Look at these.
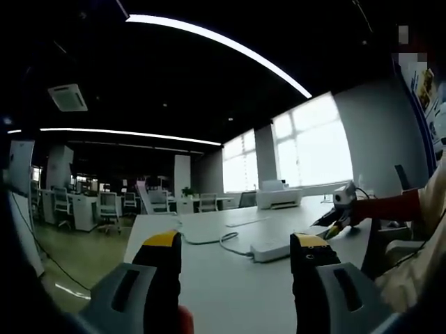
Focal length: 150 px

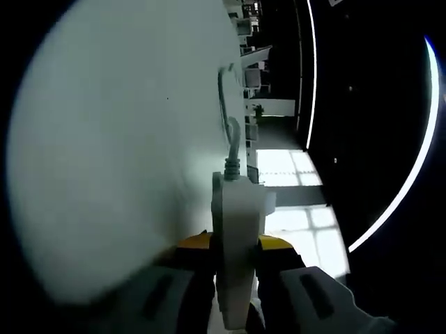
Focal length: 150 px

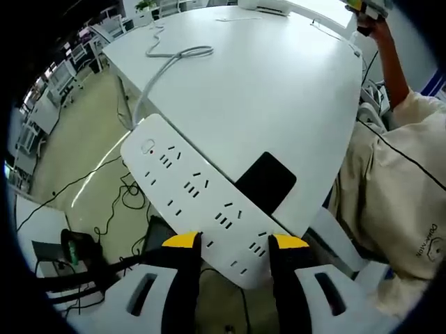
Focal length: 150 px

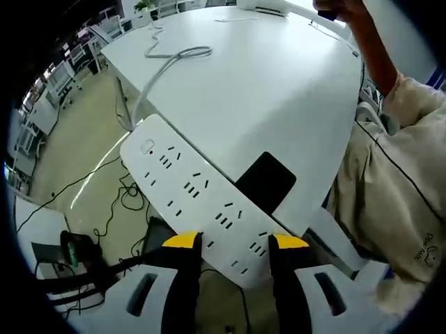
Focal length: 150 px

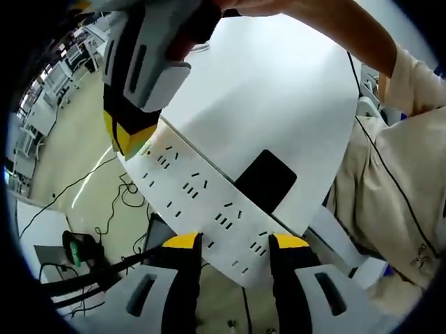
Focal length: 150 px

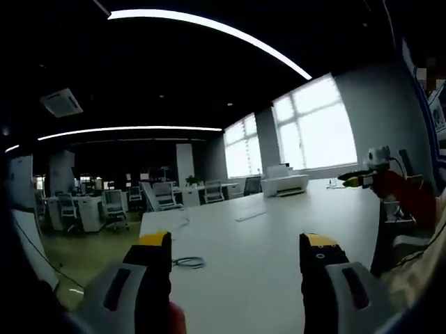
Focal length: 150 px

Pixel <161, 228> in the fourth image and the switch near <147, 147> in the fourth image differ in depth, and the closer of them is the switch near <147, 147> in the fourth image.
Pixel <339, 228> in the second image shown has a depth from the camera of 2.22 meters.
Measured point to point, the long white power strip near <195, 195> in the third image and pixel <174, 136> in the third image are 0.07 meters apart.
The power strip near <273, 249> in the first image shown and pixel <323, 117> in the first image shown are 2.95 meters apart.
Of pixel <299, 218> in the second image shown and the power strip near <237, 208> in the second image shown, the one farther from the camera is pixel <299, 218> in the second image shown.
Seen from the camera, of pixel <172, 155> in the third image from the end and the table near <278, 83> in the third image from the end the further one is the table near <278, 83> in the third image from the end.
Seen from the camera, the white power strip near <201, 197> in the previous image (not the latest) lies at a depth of 0.13 meters.
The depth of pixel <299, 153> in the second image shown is 4.37 meters.
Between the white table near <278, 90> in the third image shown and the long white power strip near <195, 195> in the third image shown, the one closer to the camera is the long white power strip.
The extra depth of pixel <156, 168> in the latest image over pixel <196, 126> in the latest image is 0.78 meters.
